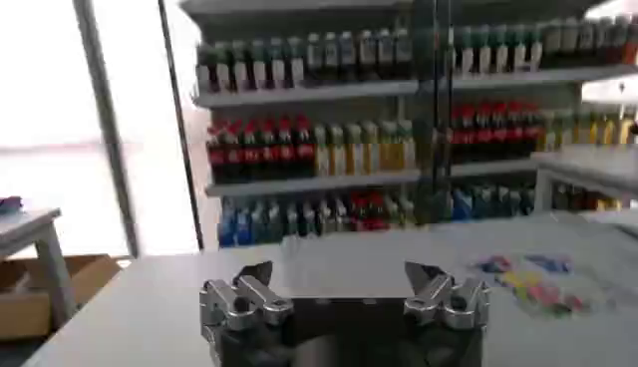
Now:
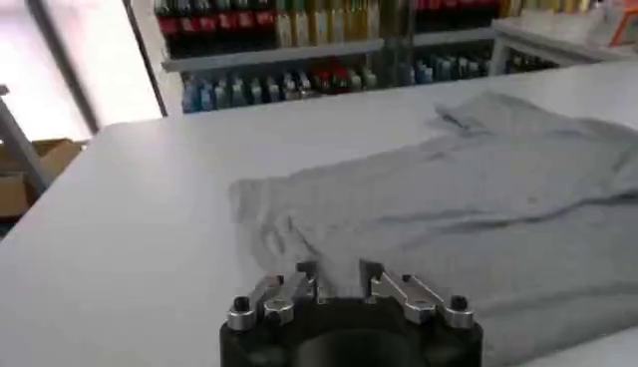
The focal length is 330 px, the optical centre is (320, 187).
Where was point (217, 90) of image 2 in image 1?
[254, 215]
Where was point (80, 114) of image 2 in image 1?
[122, 231]
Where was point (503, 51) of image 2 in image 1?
[547, 182]
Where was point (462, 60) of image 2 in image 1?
[501, 189]
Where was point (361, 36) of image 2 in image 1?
[397, 167]
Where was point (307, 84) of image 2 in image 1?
[343, 211]
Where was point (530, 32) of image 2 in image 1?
[573, 165]
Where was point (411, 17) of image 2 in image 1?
[446, 150]
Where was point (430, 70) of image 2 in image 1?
[469, 198]
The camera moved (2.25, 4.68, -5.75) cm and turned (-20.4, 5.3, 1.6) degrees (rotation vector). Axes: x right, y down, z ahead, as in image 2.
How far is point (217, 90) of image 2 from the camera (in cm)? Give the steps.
Same point in image 1: (254, 215)
Lens distortion: small
Corrected for the turn = (254, 215) rotated by (20.4, -5.3, -1.6) degrees = (218, 97)
Disparity in y = 97 - 90 = 7 px, too small to triangulate
Estimated depth ≈ 136.2 cm
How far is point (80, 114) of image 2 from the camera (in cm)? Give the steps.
Same point in image 1: (122, 231)
Lens distortion: small
Corrected for the turn = (122, 231) rotated by (20.4, -5.3, -1.6) degrees = (74, 117)
Disparity in x = 74 - 80 = -6 px, too small to triangulate
Estimated depth ≈ 194.6 cm
